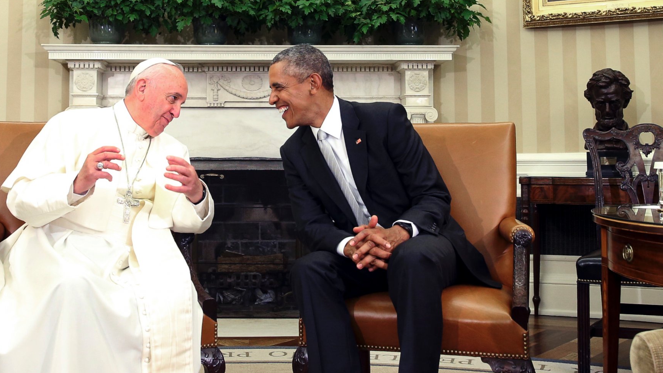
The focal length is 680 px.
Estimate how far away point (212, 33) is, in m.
4.492
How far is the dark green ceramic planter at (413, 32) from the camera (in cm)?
450.8
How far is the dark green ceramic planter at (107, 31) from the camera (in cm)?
447.7
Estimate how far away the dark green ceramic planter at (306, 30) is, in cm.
450.0
